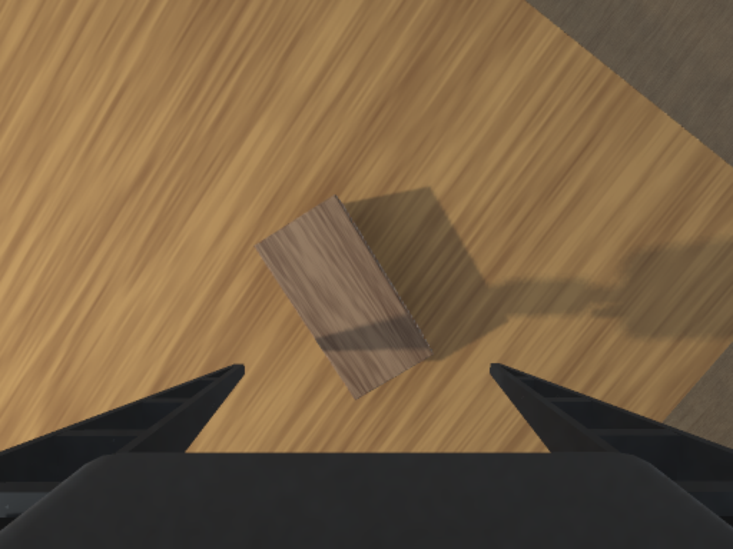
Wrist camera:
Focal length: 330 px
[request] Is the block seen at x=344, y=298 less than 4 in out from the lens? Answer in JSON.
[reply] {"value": false}
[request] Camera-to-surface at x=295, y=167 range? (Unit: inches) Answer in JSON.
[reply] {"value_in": 7.2}
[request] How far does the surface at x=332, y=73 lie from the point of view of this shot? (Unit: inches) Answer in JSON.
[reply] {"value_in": 7.0}
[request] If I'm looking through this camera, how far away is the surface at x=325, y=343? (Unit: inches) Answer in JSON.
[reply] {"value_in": 5.8}
